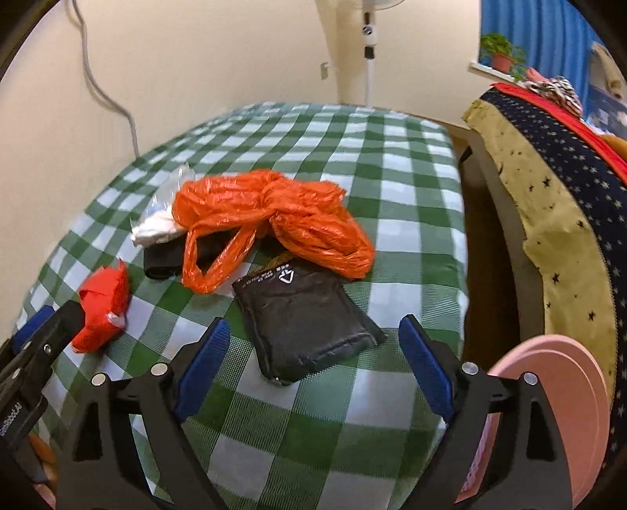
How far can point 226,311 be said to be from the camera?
0.148m

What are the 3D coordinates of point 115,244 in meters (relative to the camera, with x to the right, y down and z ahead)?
(-0.212, -0.014, 0.194)

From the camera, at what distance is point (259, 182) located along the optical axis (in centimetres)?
15.8

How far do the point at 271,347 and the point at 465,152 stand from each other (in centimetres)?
114.9

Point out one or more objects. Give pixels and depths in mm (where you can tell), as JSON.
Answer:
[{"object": "flat black packet", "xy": [303, 321], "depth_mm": 136}, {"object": "orange plastic bag", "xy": [274, 219], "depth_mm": 149}, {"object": "star-patterned cloth", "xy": [549, 188]}]

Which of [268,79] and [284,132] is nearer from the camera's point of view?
[284,132]

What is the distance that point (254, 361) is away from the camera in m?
0.125

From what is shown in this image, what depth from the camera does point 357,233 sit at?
0.507ft

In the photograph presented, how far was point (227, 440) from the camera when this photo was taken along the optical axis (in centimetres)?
9.4

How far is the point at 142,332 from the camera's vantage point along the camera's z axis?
13.8 cm

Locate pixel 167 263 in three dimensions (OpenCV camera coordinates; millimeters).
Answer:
(-107, 4, 156)

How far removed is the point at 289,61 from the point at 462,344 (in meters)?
0.926

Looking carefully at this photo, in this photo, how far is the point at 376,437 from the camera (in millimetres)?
89

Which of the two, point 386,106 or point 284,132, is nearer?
point 284,132

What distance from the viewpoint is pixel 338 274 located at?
0.507ft

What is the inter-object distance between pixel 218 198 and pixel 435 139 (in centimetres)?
31.0

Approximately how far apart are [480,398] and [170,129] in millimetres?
534

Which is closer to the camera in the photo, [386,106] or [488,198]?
[488,198]
